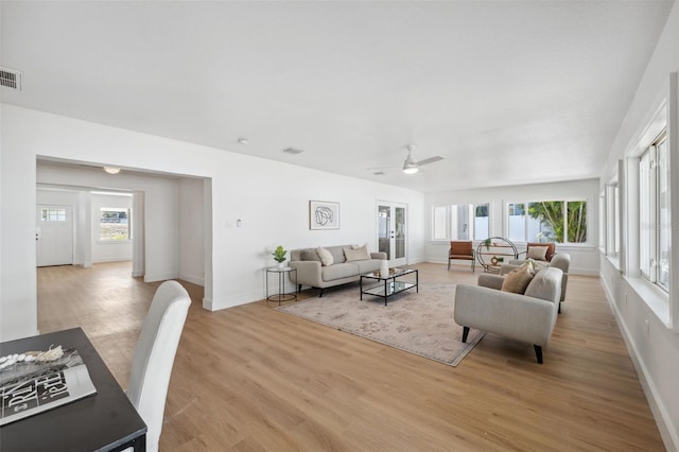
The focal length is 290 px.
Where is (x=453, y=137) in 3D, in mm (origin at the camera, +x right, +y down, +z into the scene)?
(1494, -1161, 3854)

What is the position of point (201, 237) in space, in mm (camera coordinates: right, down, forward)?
(-3021, 243, 6418)

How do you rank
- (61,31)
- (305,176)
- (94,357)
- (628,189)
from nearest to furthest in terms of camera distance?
(94,357) → (61,31) → (628,189) → (305,176)

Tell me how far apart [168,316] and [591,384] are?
3.13 m

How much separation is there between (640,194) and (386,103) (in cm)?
276

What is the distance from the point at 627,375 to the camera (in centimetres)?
252

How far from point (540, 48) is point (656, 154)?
1.60 meters

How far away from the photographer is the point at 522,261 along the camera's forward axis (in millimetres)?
5695

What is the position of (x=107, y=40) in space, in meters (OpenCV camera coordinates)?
(-1.48, -1.18, 1.87)

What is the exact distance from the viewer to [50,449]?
2.36ft

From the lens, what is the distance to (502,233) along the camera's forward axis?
876cm

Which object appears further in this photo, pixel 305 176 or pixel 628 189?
pixel 305 176

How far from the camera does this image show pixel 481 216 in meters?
9.17

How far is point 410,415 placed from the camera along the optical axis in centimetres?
202

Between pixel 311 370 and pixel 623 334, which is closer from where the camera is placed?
pixel 311 370

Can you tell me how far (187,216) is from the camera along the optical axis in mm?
6871

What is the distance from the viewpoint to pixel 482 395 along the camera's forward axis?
2.24 m

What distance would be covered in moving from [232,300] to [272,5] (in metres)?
4.15

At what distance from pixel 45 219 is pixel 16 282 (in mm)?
8317

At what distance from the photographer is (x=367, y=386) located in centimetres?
238

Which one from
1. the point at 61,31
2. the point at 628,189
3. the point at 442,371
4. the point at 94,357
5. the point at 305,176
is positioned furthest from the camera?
the point at 305,176

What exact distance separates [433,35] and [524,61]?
787 millimetres

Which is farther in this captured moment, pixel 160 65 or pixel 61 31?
pixel 160 65
